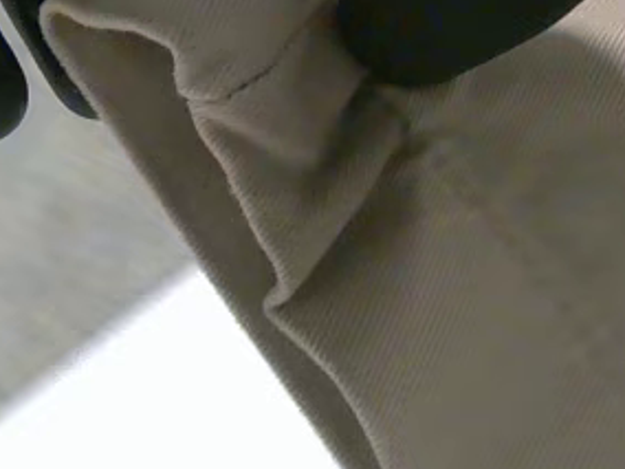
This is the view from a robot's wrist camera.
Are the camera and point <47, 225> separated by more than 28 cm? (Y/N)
Y.
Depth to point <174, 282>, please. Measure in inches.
About 26.3 in.
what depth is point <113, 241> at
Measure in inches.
About 25.4 in.
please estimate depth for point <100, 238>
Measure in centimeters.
About 64.0 cm.
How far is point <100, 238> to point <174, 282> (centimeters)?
About 6.8 cm.
